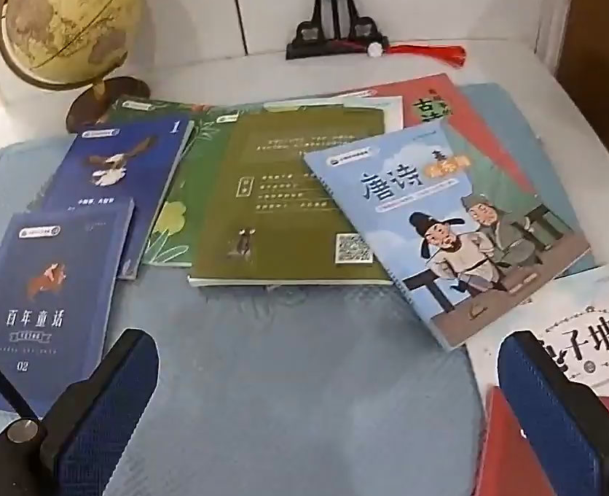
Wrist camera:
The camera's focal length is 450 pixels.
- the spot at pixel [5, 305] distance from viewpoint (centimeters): 38.6
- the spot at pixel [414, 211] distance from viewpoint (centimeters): 38.8
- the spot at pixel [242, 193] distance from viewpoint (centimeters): 42.7
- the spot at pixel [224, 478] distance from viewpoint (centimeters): 27.8
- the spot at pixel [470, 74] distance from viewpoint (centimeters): 56.4
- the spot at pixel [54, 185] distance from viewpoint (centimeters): 48.6
